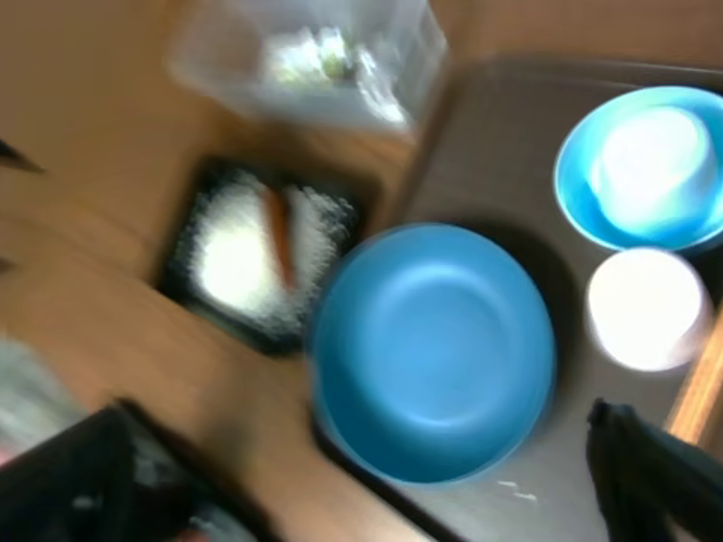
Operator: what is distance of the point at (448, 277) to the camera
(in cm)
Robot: approximately 42.0 centimetres
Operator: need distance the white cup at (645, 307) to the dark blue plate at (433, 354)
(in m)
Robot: approximately 0.179 metres
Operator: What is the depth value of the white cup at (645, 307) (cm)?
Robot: approximately 27.5 centimetres
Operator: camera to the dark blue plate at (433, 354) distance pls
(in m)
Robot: approximately 0.417 metres
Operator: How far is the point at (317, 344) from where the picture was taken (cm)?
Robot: approximately 43.2 centimetres
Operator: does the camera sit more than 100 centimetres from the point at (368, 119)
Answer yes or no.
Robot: no
